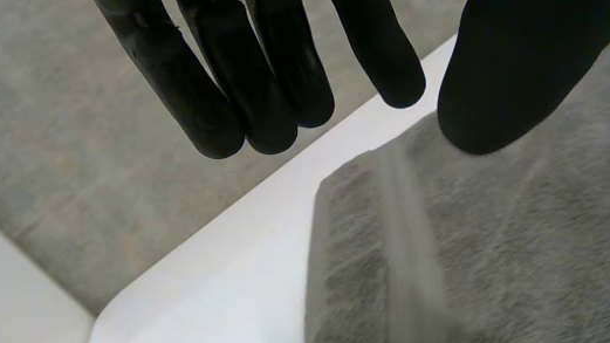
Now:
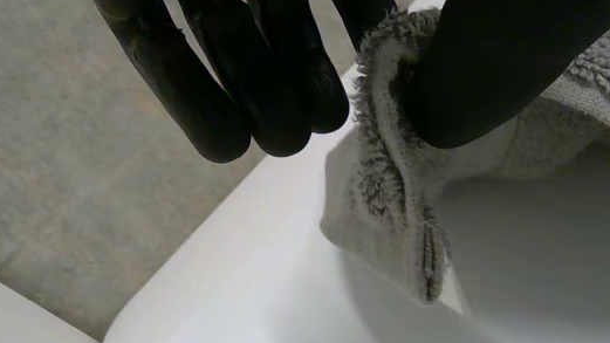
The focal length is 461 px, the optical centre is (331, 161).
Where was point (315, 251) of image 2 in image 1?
[285, 270]
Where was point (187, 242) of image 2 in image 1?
[188, 240]
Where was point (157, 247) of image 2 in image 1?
[160, 240]
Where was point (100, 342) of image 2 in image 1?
[94, 317]
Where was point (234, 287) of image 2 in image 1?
[213, 290]
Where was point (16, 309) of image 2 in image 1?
[26, 275]
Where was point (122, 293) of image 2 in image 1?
[122, 276]
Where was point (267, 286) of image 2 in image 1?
[239, 294]
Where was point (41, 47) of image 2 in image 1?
[87, 46]
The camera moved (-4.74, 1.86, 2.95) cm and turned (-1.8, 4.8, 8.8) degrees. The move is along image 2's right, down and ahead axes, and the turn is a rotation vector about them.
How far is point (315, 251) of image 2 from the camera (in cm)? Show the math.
Match in image 1: (285, 270)
Lens distortion: small
Without the rotation = (285, 270) rotated by (1.8, -4.8, -8.8) degrees = (262, 265)
Parallax in x = 262 - 315 = -53 px
Pixels from centre = 262 - 331 = -69 px
Depth = (focal length × move right - pixels from centre × move ahead) / parallax = (461 × (-4.74) - (-69) × 2.95) / (-53) = (-2185.14 - (-203.55)) / (-53) = -1981.59 / (-53) = 37.4 cm
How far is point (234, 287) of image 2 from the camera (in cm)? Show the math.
Match in image 1: (213, 290)
Lens distortion: small
Without the rotation = (213, 290) rotated by (1.8, -4.8, -8.8) degrees = (193, 297)
Parallax in x = 193 - 234 = -41 px
Pixels from centre = 193 - 331 = -138 px
Depth = (focal length × move right - pixels from centre × move ahead) / parallax = (461 × (-4.74) - (-138) × 2.95) / (-41) = (-2185.14 - (-407.1)) / (-41) = -1778.04 / (-41) = 43.4 cm
